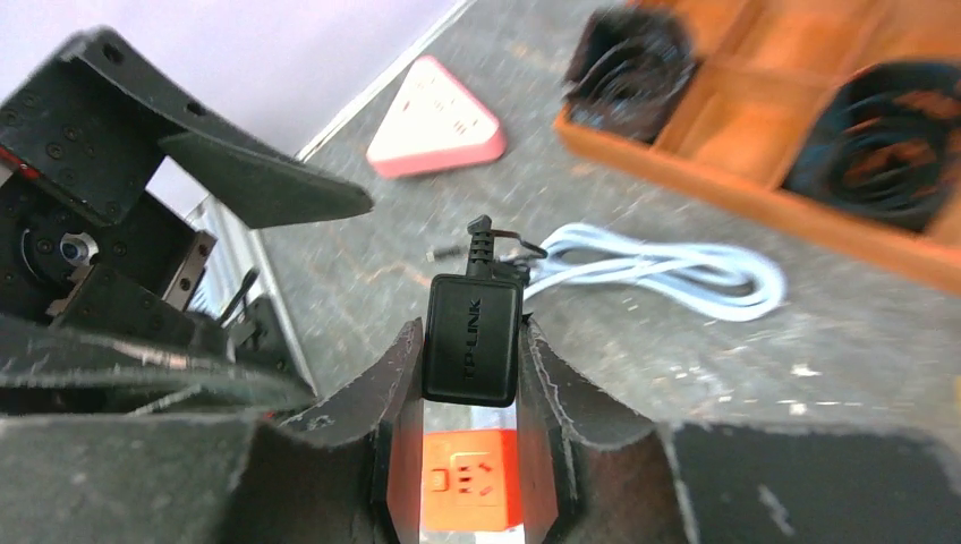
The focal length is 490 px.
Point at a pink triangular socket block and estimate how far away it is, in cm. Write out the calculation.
Position in the image: (439, 133)
Edges: (389, 177), (472, 94)
Span in the image = sqrt((472 - 389)^2 + (177 - 94)^2) = 117 px
Actual span ≈ 11.7 cm
Distance = focal length * actual span / span in the image = 490 * 11.7 / 117 = 49.0 cm
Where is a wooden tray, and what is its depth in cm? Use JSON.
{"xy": [782, 50], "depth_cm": 38.3}
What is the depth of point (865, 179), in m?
0.301
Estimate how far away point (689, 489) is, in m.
0.032
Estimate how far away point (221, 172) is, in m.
0.214
